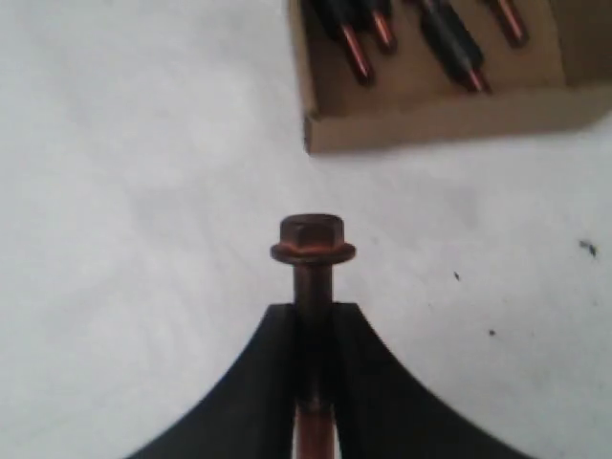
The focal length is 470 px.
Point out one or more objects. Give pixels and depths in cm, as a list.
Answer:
- copper bolt [313,242]: 10.2 cm

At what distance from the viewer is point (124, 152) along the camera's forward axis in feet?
0.81

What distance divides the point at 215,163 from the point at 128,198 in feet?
0.16

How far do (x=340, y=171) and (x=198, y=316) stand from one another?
104 mm

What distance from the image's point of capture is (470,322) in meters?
0.24

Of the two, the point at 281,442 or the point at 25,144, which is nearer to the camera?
the point at 281,442

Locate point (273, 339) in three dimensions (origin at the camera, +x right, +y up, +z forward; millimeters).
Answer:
(-7, -26, 95)

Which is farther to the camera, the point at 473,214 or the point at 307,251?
the point at 473,214

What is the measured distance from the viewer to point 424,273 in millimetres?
245

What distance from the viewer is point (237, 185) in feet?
0.81

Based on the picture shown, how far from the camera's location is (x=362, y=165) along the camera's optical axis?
0.825ft

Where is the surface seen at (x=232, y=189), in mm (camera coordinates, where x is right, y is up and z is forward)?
(-39, 10, 247)

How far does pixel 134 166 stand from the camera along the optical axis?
0.25 m

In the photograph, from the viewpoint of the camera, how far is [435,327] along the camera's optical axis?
24.1 cm

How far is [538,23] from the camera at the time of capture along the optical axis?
0.26 metres

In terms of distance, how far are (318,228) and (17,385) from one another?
20.9cm

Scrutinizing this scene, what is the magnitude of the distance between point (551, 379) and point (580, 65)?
6.36 inches
